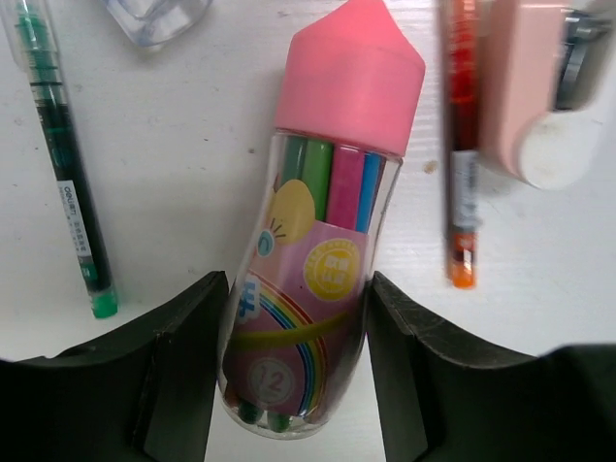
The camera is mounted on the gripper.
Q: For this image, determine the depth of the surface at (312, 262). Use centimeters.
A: approximately 10.8 centimeters
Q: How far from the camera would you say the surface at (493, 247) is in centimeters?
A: approximately 16.0 centimeters
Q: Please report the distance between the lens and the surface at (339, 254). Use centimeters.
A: approximately 10.9 centimeters
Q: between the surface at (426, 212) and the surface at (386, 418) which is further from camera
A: the surface at (426, 212)
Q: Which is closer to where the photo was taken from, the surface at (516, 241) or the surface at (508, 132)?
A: the surface at (508, 132)
